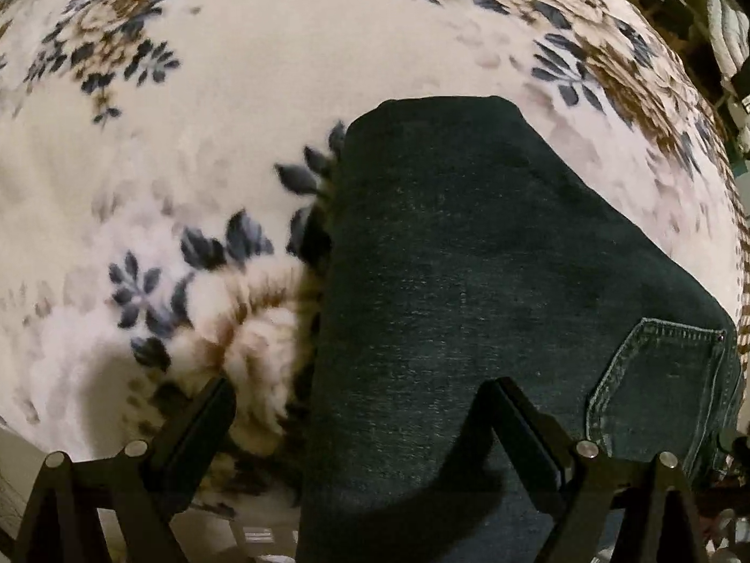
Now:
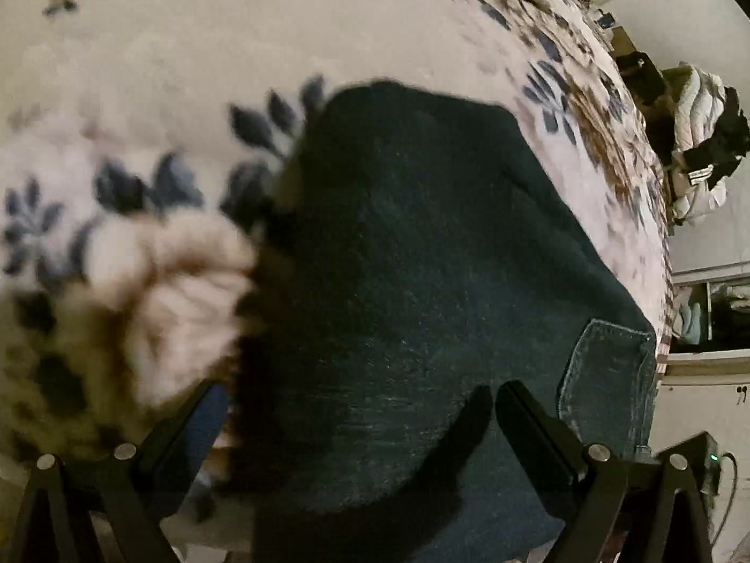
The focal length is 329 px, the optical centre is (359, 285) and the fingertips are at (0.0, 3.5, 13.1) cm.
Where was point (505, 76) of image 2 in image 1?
[511, 64]
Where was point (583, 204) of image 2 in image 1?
[622, 168]
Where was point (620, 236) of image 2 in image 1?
[672, 189]
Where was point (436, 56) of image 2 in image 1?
[437, 68]
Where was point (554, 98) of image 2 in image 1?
[569, 69]
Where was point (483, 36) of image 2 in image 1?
[480, 31]
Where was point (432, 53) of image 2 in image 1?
[432, 67]
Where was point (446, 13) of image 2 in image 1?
[438, 22]
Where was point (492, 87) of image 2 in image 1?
[497, 81]
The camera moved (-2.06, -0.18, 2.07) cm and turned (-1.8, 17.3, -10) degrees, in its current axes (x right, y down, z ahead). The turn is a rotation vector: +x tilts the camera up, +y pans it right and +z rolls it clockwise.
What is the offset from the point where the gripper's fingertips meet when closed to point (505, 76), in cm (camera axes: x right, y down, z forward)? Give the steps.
Match in image 1: (511, 64)
Lens distortion: too large to triangulate
Estimated depth: about 16.5 cm
Right of the camera: about 9.5 cm
Down from the camera: about -13.5 cm
Offset = (right, down, depth) - fingertips = (9.5, -13.5, 16.5) - (0.0, 3.5, 13.1) = (9.5, -17.0, 3.4) cm
Between the fingers? no
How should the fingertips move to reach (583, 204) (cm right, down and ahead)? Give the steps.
Match in image 1: (622, 168)
Lens distortion: too large to triangulate
Estimated depth: about 19.4 cm
Right of the camera: about 16.4 cm
Down from the camera: about -5.9 cm
Offset = (right, down, depth) - fingertips = (16.4, -5.9, 19.4) - (0.0, 3.5, 13.1) = (16.4, -9.4, 6.3) cm
Between the fingers? no
